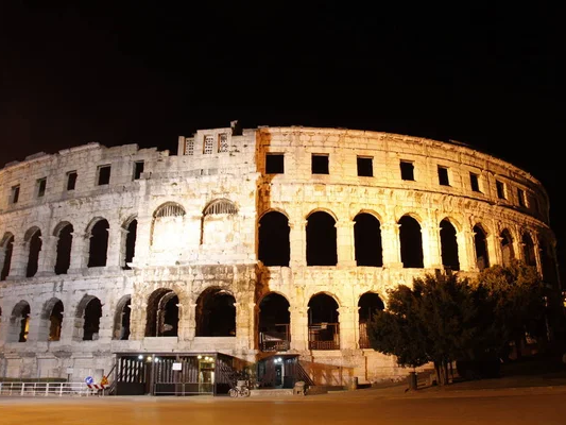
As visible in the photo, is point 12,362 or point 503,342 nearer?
point 503,342

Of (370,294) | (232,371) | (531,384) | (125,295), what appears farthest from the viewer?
(370,294)

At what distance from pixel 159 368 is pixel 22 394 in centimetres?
688

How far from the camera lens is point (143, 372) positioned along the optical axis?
1001 inches

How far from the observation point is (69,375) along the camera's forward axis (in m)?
28.7

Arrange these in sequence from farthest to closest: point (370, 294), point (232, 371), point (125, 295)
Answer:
point (370, 294)
point (125, 295)
point (232, 371)

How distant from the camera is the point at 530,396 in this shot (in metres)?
15.5

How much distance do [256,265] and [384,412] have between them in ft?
47.5

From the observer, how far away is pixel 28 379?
27.2 metres

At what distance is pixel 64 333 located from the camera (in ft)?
98.6

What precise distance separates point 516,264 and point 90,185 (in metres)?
26.5

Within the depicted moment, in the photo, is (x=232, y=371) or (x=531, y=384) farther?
(x=232, y=371)

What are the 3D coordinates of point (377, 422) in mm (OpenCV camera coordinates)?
(2082, 4616, 10815)

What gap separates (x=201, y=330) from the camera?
28.9m

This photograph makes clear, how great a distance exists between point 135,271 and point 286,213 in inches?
357

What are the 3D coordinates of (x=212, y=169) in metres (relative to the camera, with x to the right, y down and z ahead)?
(-4.03, -2.48, 28.54)

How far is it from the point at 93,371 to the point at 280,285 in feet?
38.2

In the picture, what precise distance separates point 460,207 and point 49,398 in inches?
979

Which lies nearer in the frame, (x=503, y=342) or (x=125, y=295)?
(x=503, y=342)

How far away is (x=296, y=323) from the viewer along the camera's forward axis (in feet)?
88.7

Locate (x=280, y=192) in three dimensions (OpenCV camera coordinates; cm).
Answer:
(-12, -116, 2917)

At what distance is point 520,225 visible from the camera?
112ft

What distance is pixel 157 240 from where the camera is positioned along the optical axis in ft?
92.8
